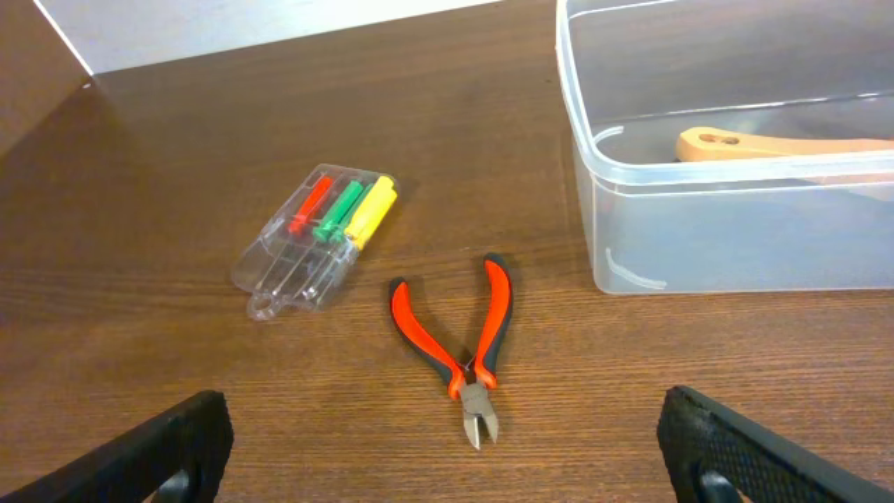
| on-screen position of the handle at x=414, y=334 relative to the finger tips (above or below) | above |
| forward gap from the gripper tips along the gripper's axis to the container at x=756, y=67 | 26 cm |
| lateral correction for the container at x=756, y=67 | right 21 cm |
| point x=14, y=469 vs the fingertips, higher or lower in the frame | lower |
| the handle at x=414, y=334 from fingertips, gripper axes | left 2 cm, down 7 cm and forward 13 cm |
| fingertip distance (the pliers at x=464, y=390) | 13 cm |
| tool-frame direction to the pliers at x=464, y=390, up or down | down |
